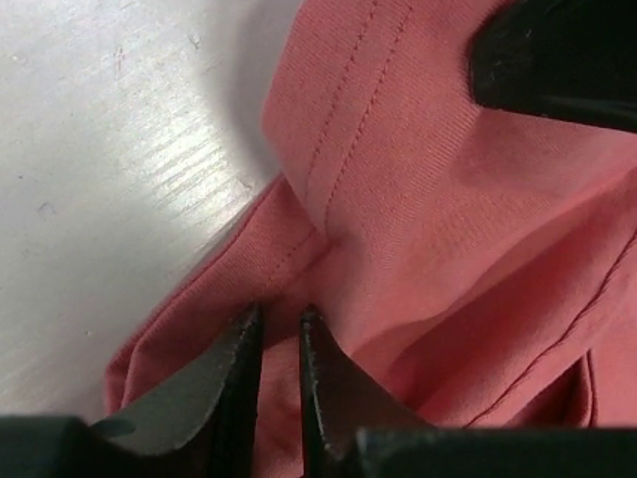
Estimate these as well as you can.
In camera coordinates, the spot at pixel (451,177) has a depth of 5in.
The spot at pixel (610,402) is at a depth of 8in.
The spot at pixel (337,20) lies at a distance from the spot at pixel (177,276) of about 3in.
